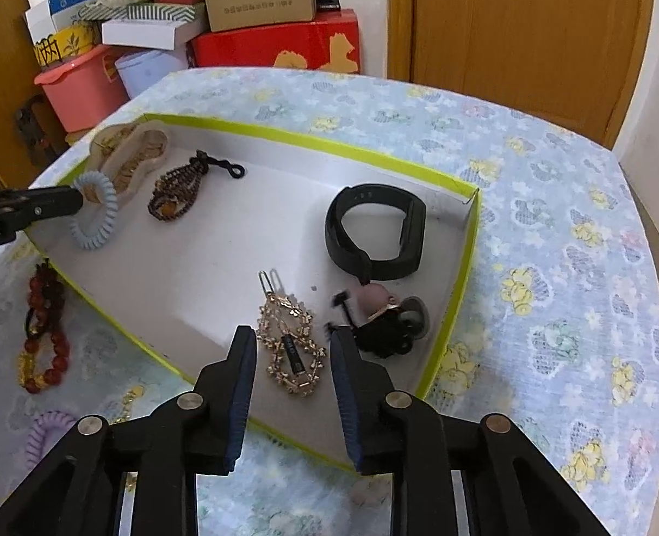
Distance of pixel (554, 313) from the lens in inches?
6.2
How far away does pixel (135, 192) sit from the point where this was shot in inches?
8.7
What's the z-distance of pixel (534, 318) from the camera in inches?
6.2
Quick one: depth of pixel (530, 191) in inches?
8.4
What's the as-the-crow-flies distance from pixel (404, 43) to pixel (530, 191) in inches?
30.0
Camera distance of pixel (523, 131) in inches?
10.3
what is distance of pixel (404, 43) to the camera
[inches]
29.3
